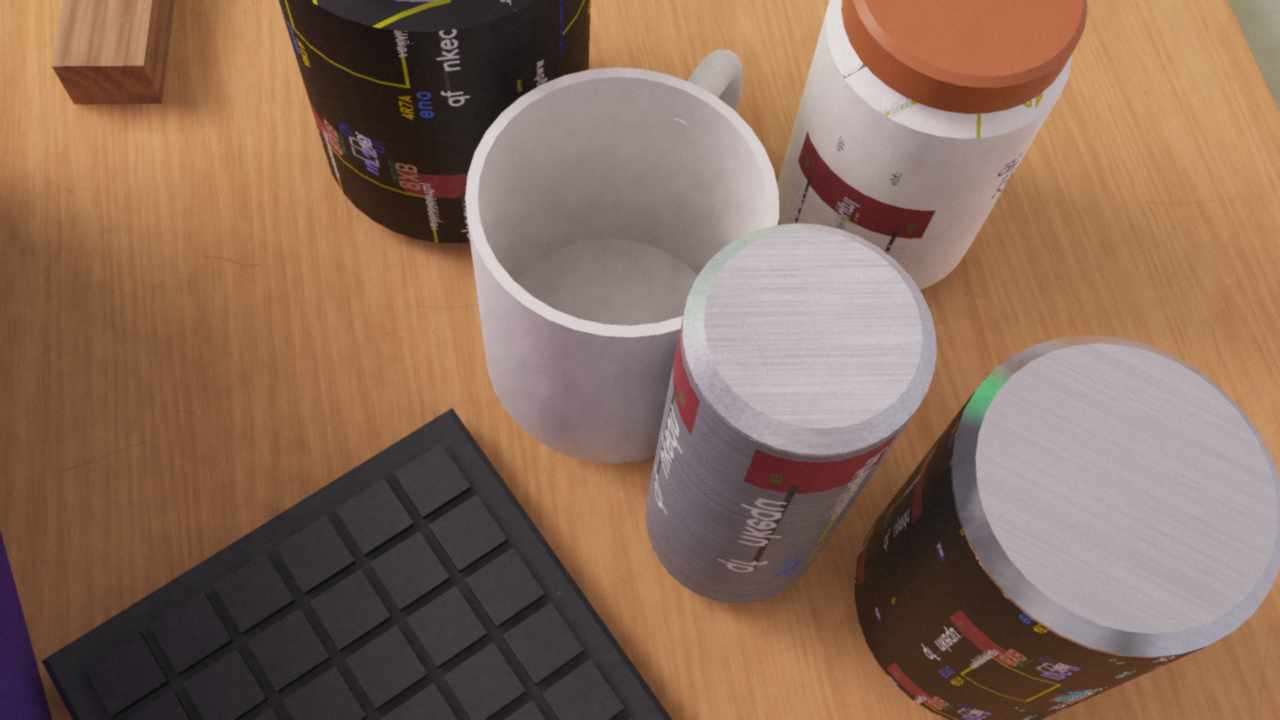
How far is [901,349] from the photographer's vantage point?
0.256 m

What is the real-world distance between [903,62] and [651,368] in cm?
9.9

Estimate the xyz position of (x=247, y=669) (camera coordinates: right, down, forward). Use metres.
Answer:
(-0.105, 0.083, 0.336)

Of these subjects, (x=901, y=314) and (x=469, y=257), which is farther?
(x=469, y=257)

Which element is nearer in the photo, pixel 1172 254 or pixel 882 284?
pixel 882 284

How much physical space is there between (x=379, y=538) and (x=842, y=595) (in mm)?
135

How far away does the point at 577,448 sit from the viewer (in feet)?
1.234

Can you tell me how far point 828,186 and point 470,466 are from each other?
13.3 cm

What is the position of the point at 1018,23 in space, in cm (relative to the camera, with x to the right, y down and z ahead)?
(9.5, -8.5, 31.7)

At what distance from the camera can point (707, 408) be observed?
0.256 meters

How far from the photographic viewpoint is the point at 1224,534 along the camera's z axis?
269 mm

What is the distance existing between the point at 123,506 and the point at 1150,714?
305 mm

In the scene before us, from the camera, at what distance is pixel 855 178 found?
1.170ft

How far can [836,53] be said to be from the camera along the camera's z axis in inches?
13.15

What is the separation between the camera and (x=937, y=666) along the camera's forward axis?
0.323 metres

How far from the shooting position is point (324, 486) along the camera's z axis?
0.363m

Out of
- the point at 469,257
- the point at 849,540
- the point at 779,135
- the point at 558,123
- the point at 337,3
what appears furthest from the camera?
the point at 779,135
